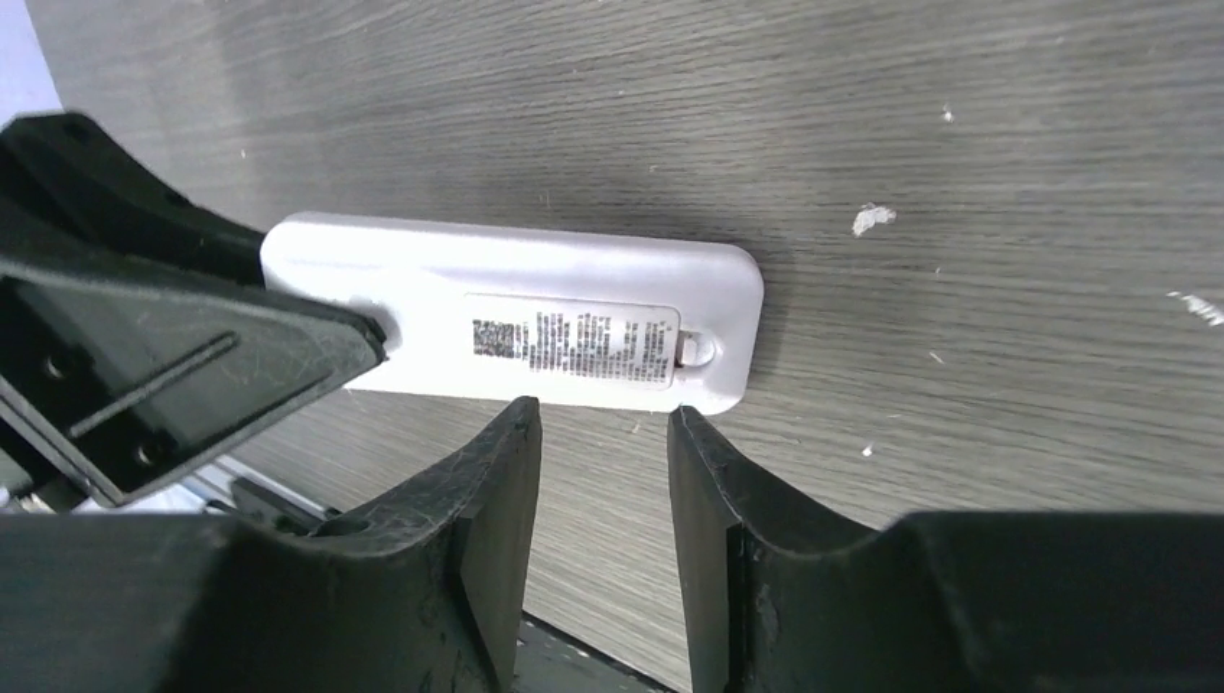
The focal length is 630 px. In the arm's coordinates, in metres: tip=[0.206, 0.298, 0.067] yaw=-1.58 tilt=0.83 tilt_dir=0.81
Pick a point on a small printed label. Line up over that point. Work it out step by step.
Small printed label: pixel (563, 338)
Spot straight below the gripper: (658, 387)
Error right in the picture: about -0.020 m
Error up in the picture: about 0.013 m
Picture right, in the arm's axes = (cos(yaw), sin(yaw)) = (cos(-1.58), sin(-1.58)) = (-0.009, -1.000)
Picture up, in the arm's axes = (-sin(yaw), cos(yaw)) = (1.000, -0.009)
Move = error right * picture right + error up * picture up = -0.020 * (-0.009, -1.000) + 0.013 * (1.000, -0.009) = (0.013, 0.020) m
Target = tip + move = (0.206, 0.298) + (0.013, 0.020) = (0.219, 0.318) m
Length of the move = sqrt(0.013^2 + 0.020^2) = 0.024 m
Lined up before the move (within 0.02 m)? 0.024 >= 0.02, so no
